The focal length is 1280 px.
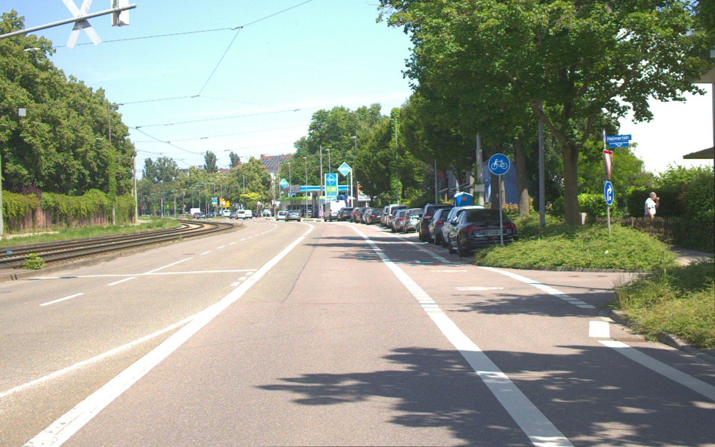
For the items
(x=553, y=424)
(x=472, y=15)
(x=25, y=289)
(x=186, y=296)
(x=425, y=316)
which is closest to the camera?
(x=553, y=424)

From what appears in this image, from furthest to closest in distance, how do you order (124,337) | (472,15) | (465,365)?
(472,15)
(124,337)
(465,365)

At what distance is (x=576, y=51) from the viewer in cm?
3421

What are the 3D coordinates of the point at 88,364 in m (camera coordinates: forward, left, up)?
(12.64, 2.64, -1.43)

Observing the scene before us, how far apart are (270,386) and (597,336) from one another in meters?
6.05

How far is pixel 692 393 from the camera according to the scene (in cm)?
1079

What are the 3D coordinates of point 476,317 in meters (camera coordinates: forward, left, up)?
(18.17, -1.74, -1.39)

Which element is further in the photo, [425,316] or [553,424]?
[425,316]

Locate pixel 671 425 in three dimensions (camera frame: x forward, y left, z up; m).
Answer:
(9.18, -2.28, -1.48)

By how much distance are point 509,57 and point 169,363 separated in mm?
23552

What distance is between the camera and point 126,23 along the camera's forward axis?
92.8 feet

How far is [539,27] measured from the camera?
3285 cm

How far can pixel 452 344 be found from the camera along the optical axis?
48.1 ft

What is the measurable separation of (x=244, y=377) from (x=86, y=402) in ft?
6.02

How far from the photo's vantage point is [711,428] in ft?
29.7

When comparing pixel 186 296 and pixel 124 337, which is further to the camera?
pixel 186 296

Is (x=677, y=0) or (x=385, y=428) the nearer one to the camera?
(x=385, y=428)

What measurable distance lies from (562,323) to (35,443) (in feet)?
34.3

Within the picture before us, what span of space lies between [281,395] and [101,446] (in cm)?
244

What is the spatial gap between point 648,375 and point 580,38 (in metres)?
22.2

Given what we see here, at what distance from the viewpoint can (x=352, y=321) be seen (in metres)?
17.2

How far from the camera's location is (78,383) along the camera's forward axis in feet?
36.9

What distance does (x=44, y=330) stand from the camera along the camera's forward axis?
16514 millimetres
